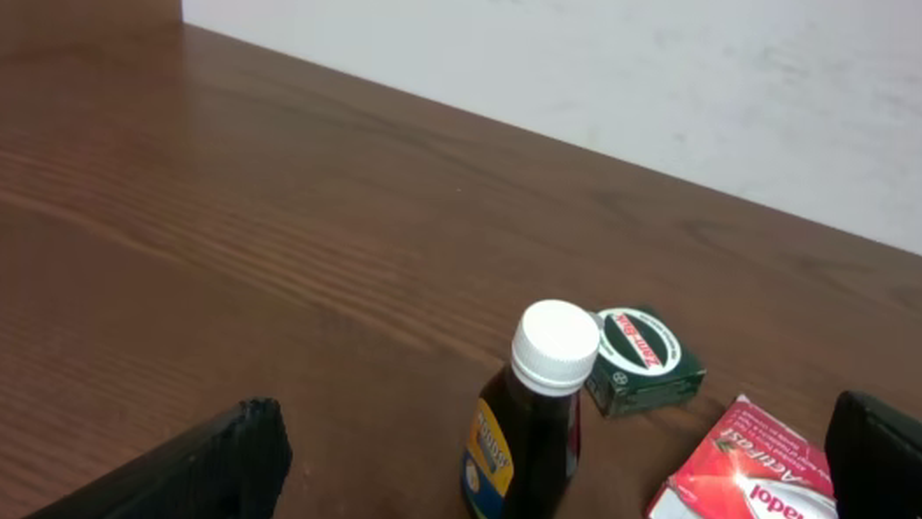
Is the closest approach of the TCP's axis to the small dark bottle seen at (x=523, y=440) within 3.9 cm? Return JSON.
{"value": false}
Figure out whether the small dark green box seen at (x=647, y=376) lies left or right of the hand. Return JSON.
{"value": "right"}
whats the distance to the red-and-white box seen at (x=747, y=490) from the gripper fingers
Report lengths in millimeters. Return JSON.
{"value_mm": 204}
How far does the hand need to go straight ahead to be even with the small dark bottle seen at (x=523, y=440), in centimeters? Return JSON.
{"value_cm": 8.1}
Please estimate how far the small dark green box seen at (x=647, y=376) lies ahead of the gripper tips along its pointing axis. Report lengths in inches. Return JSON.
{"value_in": 6.9}
